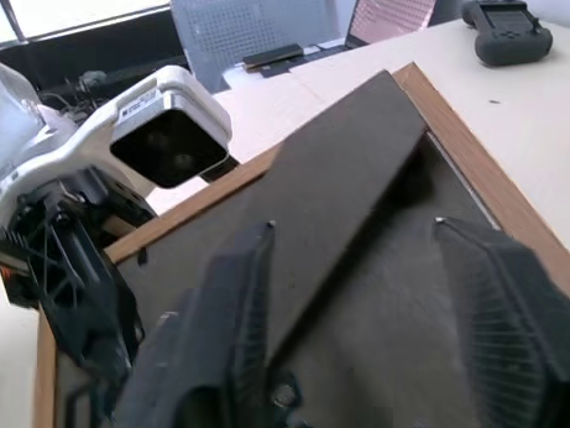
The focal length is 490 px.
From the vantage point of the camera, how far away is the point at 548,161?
41.7 cm

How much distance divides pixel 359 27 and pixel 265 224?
1.171 metres

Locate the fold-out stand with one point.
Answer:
[328,202]

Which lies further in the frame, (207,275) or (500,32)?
(500,32)

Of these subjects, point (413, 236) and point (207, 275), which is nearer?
point (207, 275)

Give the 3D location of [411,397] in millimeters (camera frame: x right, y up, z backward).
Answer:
(29, -43, -114)

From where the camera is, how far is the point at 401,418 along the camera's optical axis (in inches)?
4.44

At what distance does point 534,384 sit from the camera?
6.2 cm

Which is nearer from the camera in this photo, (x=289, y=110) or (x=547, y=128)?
(x=547, y=128)

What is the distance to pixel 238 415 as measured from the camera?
0.206 feet

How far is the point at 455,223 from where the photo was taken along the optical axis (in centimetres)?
9.1

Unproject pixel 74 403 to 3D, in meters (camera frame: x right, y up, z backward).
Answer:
(-0.066, -0.060, -0.159)

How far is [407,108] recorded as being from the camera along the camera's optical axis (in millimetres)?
152

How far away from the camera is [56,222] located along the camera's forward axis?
18.9cm

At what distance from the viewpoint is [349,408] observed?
0.395 ft

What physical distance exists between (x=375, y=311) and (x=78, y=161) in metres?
0.145

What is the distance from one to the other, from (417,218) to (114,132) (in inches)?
4.79
